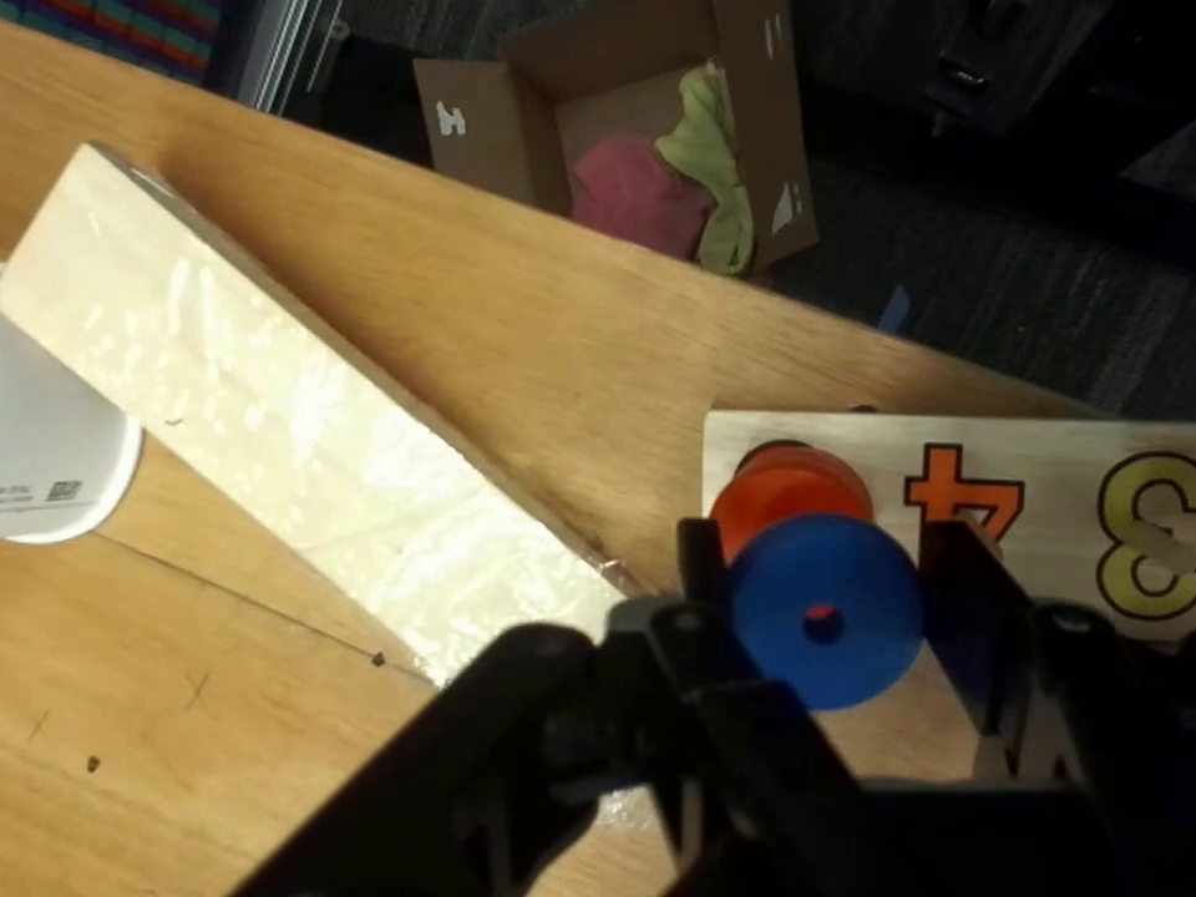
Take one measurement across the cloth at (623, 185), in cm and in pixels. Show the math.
True span ≈ 17.2 cm
Edge pixels: (573, 168), (708, 214)
Span in pixels = sqrt((708 - 573)^2 + (214 - 168)^2) = 143 px
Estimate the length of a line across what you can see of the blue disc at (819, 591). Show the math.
True span ≈ 3.6 cm
Edge pixels: (774, 525), (885, 688)
Span in pixels = sqrt((885 - 774)^2 + (688 - 525)^2) = 197 px
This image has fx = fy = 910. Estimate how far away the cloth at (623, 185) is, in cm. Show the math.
Depth = focal length * true span / span in pixels = 910 * 17.2 / 143 = 109.5 cm
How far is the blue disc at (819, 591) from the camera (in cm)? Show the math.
Depth = focal length * true span / span in pixels = 910 * 3.6 / 197 = 16.6 cm
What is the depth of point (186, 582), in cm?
29.0
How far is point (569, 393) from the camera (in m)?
0.258
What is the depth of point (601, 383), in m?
0.256
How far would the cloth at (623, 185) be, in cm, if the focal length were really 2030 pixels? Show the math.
Depth = focal length * true span / span in pixels = 2030 * 17.2 / 143 = 244.2 cm
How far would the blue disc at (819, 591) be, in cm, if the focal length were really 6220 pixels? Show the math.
Depth = focal length * true span / span in pixels = 6220 * 3.6 / 197 = 113.7 cm
